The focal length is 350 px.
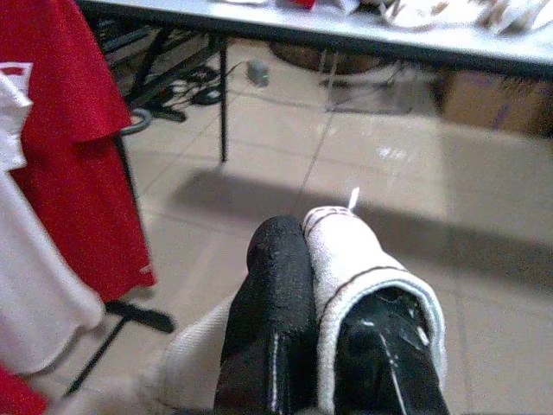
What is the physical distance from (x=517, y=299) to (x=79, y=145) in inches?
45.33

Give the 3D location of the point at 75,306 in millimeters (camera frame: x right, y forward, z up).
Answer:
(-368, 648, -177)

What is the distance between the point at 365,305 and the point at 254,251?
0.031 metres

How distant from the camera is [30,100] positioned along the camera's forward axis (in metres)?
0.481

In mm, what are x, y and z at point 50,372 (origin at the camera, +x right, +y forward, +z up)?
(-533, 837, -383)

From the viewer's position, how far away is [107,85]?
53.3cm

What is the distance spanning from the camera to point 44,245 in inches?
20.52

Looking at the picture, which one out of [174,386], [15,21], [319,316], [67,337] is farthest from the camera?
[67,337]

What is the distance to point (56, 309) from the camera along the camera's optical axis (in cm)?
63.2

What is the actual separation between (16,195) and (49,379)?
585 millimetres

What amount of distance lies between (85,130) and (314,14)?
387 millimetres

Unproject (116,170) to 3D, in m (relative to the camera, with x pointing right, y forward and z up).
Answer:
(-0.279, 0.614, 0.067)

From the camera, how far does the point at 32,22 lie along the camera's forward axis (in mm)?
441

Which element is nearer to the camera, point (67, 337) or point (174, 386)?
point (174, 386)

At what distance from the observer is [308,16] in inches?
20.89

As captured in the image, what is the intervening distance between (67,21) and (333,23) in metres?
0.361

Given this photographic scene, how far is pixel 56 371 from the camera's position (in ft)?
2.747

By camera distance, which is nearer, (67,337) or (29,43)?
(29,43)

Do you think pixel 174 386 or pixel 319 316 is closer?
pixel 319 316

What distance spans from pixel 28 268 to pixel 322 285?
23.86 inches

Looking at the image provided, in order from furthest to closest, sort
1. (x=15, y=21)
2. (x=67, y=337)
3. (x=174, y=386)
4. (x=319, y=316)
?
1. (x=67, y=337)
2. (x=15, y=21)
3. (x=174, y=386)
4. (x=319, y=316)

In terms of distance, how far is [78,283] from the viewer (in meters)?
0.625

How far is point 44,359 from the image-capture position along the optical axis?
2.315 ft
